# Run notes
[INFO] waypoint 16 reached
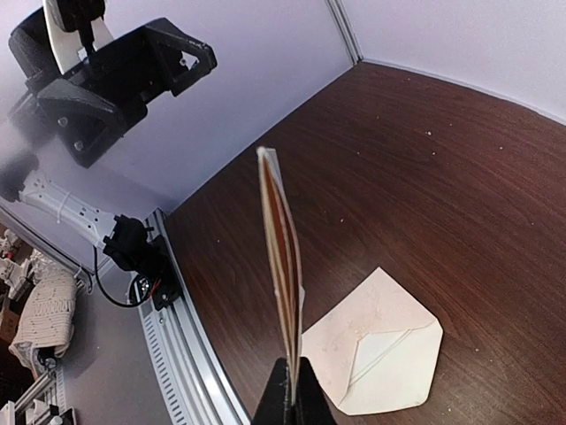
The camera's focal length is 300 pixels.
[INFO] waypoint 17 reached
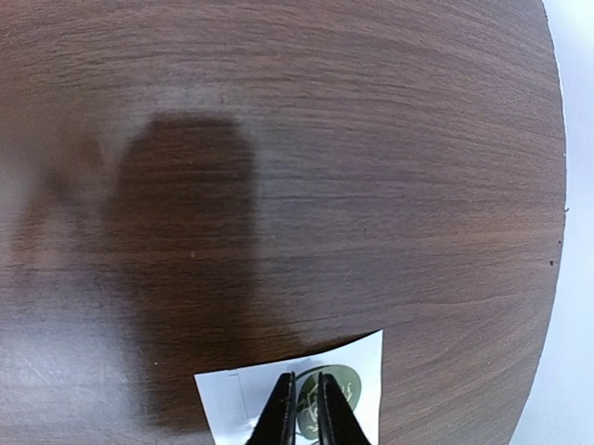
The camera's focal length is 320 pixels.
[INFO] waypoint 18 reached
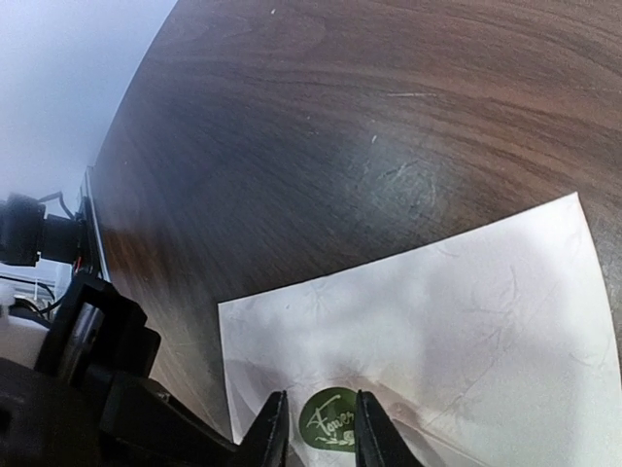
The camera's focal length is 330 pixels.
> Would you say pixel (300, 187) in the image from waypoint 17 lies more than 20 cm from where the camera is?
no
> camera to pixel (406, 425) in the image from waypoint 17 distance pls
about 12.5 cm
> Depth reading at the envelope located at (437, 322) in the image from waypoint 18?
about 9.6 cm
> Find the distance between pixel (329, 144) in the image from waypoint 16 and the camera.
about 60.3 cm
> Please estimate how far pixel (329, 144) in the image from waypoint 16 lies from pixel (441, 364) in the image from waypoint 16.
about 45.6 cm
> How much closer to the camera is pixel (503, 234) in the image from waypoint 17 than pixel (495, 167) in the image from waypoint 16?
26.4 cm
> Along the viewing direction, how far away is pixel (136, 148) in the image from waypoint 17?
about 7.5 cm
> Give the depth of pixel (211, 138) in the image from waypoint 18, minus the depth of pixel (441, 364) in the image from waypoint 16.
-7.6 cm
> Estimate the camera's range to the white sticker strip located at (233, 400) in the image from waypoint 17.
about 9.1 cm
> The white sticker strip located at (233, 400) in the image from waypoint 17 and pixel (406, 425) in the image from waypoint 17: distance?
about 9.0 cm
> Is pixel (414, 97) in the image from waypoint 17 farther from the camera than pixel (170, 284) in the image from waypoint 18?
no
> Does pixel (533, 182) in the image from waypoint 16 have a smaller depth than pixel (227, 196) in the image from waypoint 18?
no
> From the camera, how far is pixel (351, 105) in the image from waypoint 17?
about 9.6 cm
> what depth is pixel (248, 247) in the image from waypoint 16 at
about 52.7 cm
